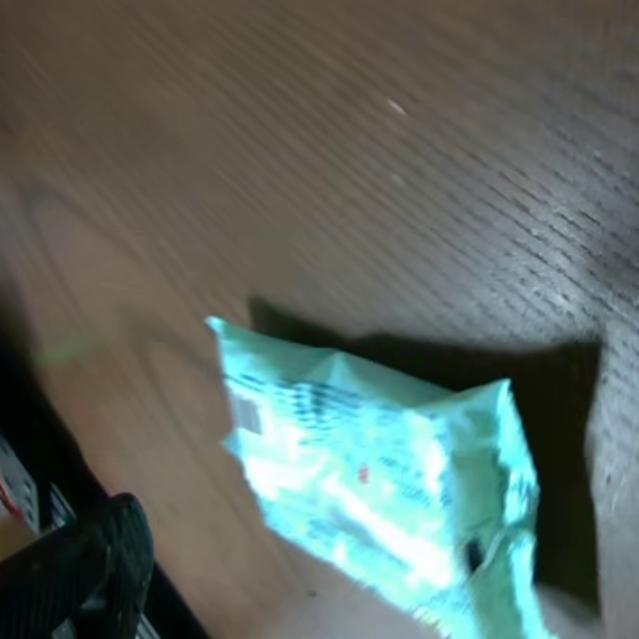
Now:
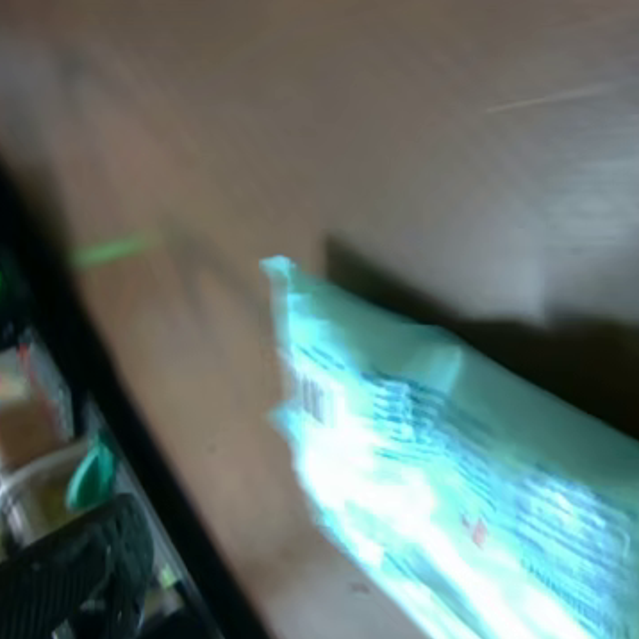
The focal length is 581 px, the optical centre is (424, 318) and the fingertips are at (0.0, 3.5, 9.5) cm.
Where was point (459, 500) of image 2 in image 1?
[351, 457]
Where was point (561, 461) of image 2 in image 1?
[398, 400]
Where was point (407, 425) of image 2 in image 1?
[311, 413]
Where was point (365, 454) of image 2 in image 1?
[288, 447]
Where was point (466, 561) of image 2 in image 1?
[361, 499]
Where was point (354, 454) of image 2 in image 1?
[281, 450]
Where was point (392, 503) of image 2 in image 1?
[311, 479]
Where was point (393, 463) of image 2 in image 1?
[307, 447]
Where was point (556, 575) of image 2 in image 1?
[407, 478]
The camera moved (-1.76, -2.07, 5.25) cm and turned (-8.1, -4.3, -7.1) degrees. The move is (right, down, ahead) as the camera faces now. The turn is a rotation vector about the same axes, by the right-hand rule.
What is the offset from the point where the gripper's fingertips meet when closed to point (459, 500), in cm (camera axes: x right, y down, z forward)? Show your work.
In image 1: (351, 457)
Lens distortion: small
With the camera's turn undone = (351, 457) rotated by (8.1, 4.3, 7.1) degrees = (385, 365)
Parallax in y = 365 − 500 = -135 px
Pixels from centre = 365 − 318 = 47 px
Depth = (focal length × move down − pixels from centre × move ahead) ÷ parallax = (581 × (-2.07) − 47 × 5.25) ÷ (-135) = (-1202.67 − 246.75) ÷ (-135) = -1449.42 ÷ (-135) = 10.7 cm
Right of the camera = (x − centre x) × depth ÷ focal length = (459 − 424) × 10.7 ÷ 581 = 0.6 cm
Down from the camera = (y − centre y) × depth ÷ focal length = (500 − 318) × 10.7 ÷ 581 = 3.4 cm
Offset = (right, down, depth) − fingertips = (0.6, 3.4, 10.7) − (0.0, 3.5, 9.5) = (0.6, -0.1, 1.2) cm
Between the fingers? maybe
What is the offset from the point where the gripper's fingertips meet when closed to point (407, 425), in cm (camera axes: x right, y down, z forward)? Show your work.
In image 1: (311, 413)
Lens distortion: small
With the camera's turn undone = (311, 413) rotated by (8.1, 4.3, 7.1) degrees = (351, 318)
Parallax in y = 318 − 425 = -107 px
Pixels from centre = 318 − 318 = 0 px
Depth = (focal length × move down − pixels from centre × move ahead) ÷ parallax = (581 × (-2.07) − 0 × 5.25) ÷ (-107) = (-1202.67 − 0) ÷ (-107) = -1202.67 ÷ (-107) = 11.2 cm
Right of the camera = (x − centre x) × depth ÷ focal length = (407 − 424) × 11.2 ÷ 581 = -0.3 cm
Down from the camera = (y − centre y) × depth ÷ focal length = (425 − 318) × 11.2 ÷ 581 = 2.1 cm
Offset = (right, down, depth) − fingertips = (-0.3, 2.1, 11.2) − (0.0, 3.5, 9.5) = (-0.3, -1.4, 1.7) cm
Between the fingers? no
